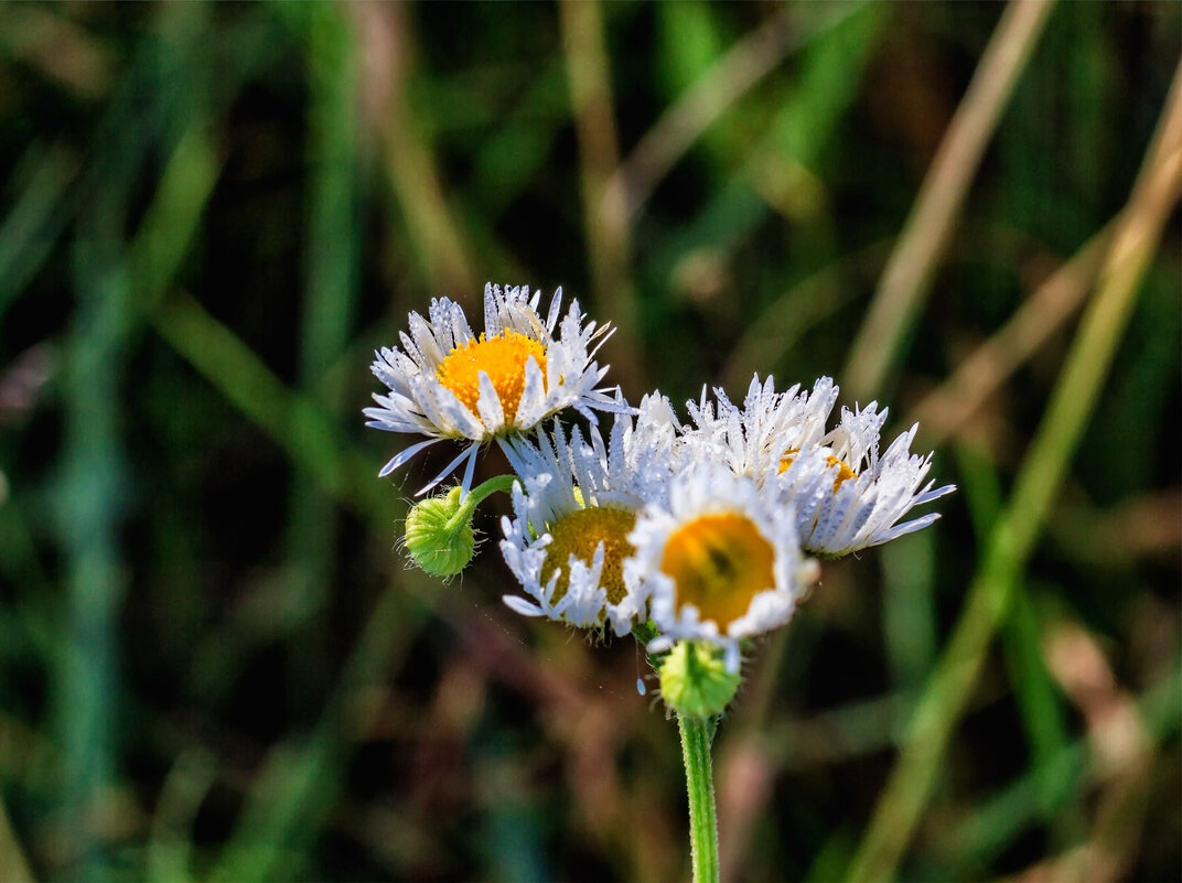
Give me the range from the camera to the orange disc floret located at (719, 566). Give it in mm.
100 mm

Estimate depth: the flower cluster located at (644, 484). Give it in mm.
105 mm

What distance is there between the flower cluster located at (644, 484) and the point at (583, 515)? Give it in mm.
5 mm

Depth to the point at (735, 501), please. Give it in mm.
99 mm

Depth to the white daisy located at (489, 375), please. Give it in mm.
113 mm

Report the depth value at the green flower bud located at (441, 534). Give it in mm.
111 mm

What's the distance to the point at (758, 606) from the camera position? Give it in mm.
96 mm

